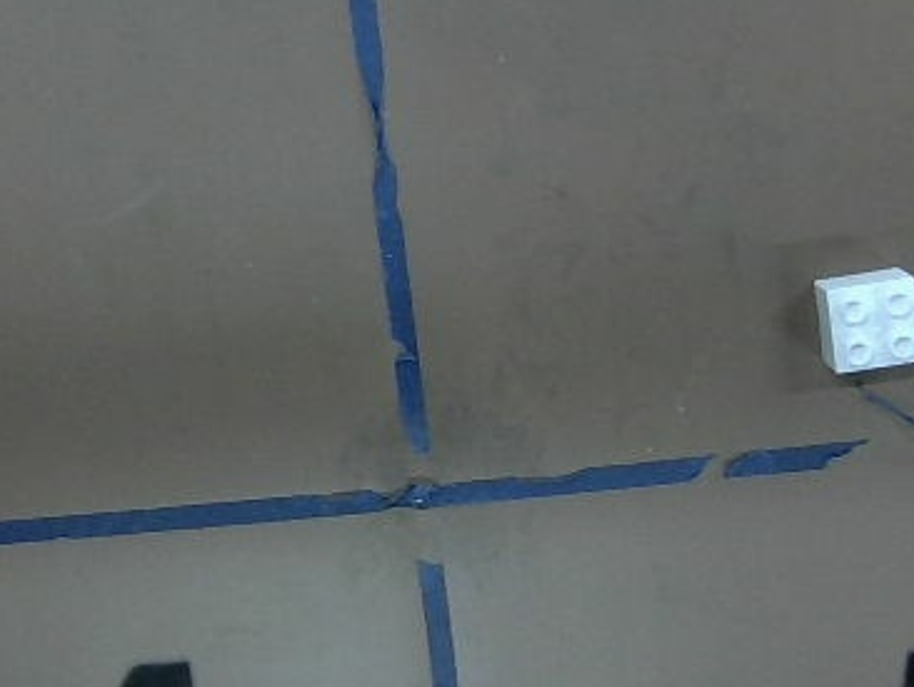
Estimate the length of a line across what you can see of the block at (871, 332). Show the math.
True size ≈ 3.5 cm
Endpoints: (863, 274), (876, 368)
Apparent size = √((876 − 863)² + (368 − 274)²) = 95 px
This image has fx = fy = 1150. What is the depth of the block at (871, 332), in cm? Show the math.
Depth = focal length × true size ÷ apparent size = 1150 × 3.5 ÷ 95 = 42.4 cm
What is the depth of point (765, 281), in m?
0.439
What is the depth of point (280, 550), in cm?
46.9
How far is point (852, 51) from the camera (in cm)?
42.2
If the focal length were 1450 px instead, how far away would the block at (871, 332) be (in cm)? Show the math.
Depth = focal length × true size ÷ apparent size = 1450 × 3.5 ÷ 95 = 53.4 cm
